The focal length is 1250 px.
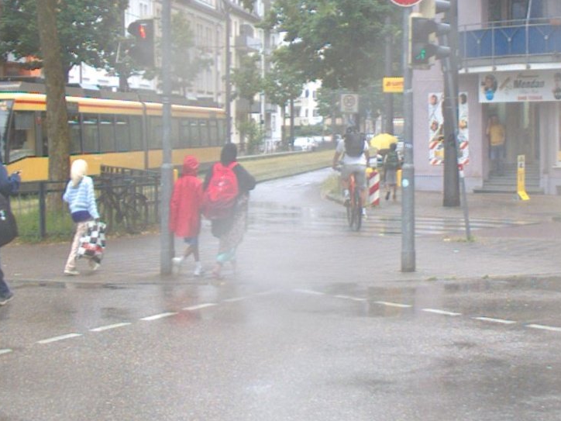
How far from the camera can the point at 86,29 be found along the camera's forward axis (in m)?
53.5

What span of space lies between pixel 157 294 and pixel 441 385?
583 cm

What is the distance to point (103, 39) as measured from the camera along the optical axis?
53605mm

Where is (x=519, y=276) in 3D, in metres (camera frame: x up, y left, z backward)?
(-0.75, -2.84, -14.82)

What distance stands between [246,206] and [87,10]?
43526mm

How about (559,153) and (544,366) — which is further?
(559,153)

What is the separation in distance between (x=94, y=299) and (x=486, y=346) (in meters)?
7.19

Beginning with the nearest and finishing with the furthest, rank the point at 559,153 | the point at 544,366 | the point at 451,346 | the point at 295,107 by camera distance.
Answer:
the point at 544,366 → the point at 451,346 → the point at 295,107 → the point at 559,153

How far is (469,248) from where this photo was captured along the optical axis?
17617mm

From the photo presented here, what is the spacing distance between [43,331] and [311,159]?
210 inches

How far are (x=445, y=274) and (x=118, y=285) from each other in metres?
3.84

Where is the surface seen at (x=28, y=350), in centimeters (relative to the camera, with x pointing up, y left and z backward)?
(-100, 190, -963)

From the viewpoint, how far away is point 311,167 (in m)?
15.2

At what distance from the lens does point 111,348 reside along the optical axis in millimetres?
9667

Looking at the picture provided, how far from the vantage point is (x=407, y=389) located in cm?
782

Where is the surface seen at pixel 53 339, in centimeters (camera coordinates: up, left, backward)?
(-99, 181, -1022)

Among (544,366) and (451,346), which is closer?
(544,366)

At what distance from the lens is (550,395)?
763 cm

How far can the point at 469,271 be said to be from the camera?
14889 millimetres

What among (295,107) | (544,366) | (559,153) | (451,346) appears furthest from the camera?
(559,153)

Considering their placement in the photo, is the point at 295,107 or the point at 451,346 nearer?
the point at 451,346

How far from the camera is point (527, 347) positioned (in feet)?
30.7

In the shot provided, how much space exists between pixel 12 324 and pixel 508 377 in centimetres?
483
